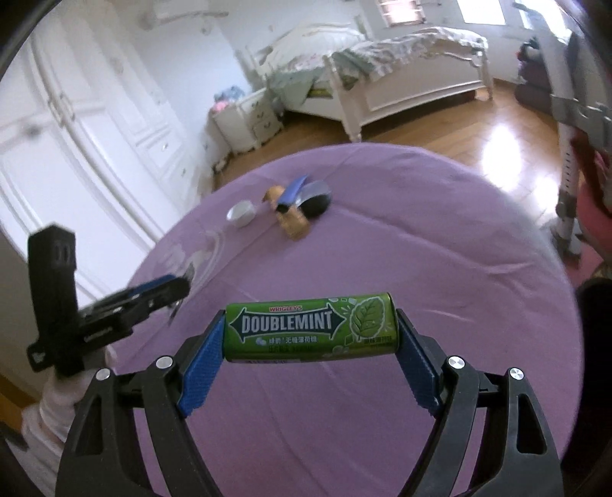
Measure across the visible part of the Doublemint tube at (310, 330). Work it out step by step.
Real size ≈ 2.9 cm
Edge pixels: (308, 299), (312, 361)
Size in pixels = √((312 - 308)² + (361 - 299)²) = 62 px
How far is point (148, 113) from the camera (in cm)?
110.8
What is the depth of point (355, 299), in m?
0.11
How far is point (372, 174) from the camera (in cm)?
26.1
